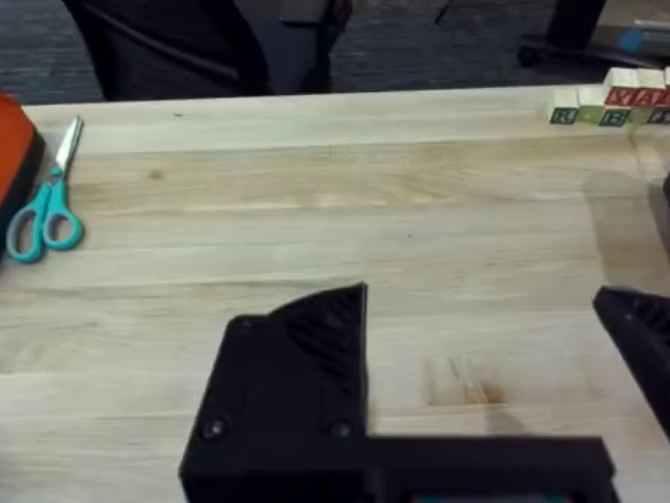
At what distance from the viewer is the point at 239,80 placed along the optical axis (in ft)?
3.531

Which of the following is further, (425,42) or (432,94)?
(425,42)

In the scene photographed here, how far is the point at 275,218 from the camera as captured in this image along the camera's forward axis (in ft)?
1.930

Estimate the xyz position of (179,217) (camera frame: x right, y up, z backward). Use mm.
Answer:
(-179, 39, -600)

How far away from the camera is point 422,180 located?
0.598 meters

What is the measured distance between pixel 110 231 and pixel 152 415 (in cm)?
22.3

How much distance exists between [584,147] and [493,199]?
0.140m

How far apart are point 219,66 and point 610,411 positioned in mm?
948

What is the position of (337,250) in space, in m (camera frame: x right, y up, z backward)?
(0.003, 0.001, -0.561)

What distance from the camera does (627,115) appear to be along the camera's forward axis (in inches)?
23.65

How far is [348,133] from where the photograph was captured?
2.105 ft

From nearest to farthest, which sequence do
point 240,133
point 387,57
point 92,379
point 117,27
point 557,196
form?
point 92,379
point 557,196
point 240,133
point 117,27
point 387,57

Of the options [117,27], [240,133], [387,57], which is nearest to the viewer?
[240,133]

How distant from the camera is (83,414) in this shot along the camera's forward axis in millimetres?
499

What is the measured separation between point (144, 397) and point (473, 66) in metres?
1.769

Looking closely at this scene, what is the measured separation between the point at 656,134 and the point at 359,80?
4.656ft

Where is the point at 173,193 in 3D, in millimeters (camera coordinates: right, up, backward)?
(-190, 69, -618)

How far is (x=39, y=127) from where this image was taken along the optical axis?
0.686m

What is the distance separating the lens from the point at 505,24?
198.5cm

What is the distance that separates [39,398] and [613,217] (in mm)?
626

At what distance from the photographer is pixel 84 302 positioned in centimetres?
55.7

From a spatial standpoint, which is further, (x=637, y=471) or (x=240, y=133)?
(x=240, y=133)

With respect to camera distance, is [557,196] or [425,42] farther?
[425,42]
